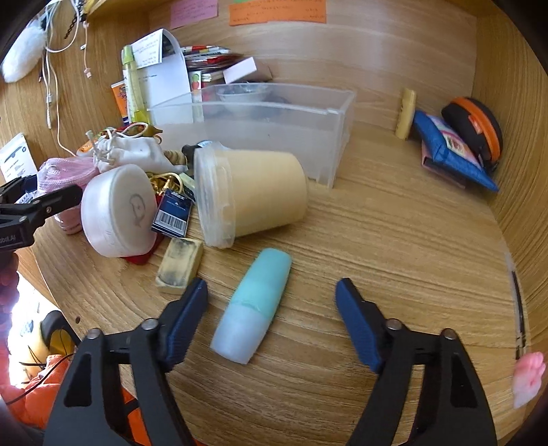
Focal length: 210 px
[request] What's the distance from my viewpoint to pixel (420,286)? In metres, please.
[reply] 0.120 metres
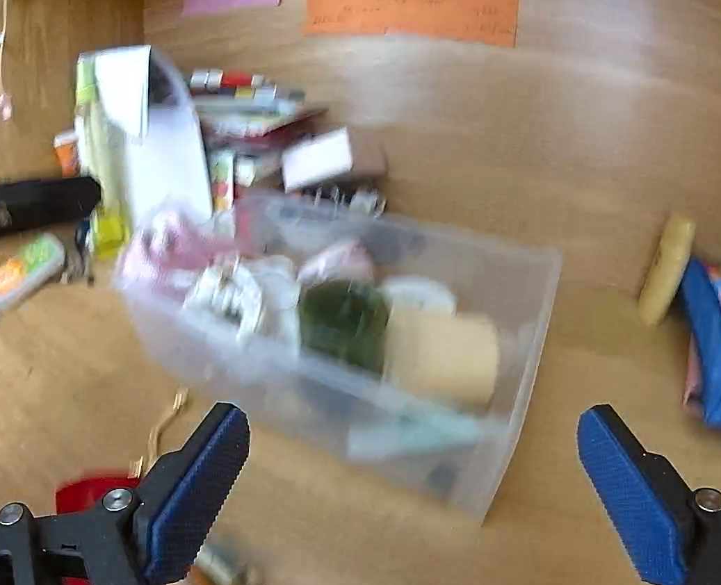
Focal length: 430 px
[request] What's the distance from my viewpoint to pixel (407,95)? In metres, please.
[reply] 0.371 metres
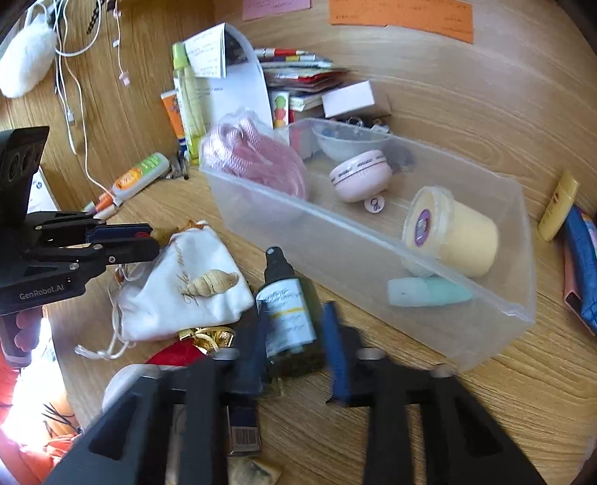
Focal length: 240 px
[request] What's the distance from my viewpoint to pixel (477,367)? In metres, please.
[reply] 0.119 metres
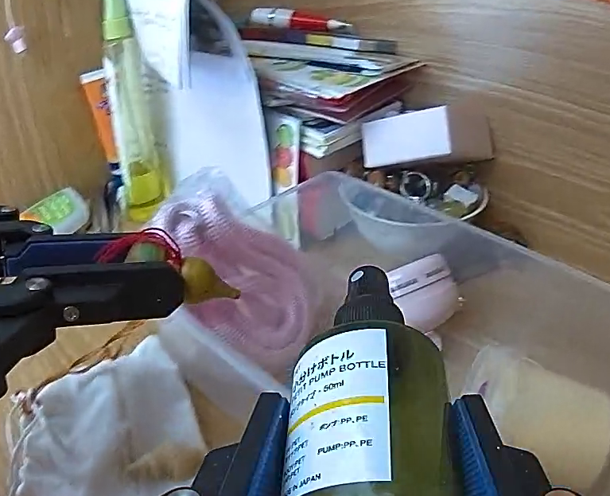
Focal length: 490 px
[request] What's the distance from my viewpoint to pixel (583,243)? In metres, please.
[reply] 0.335 metres
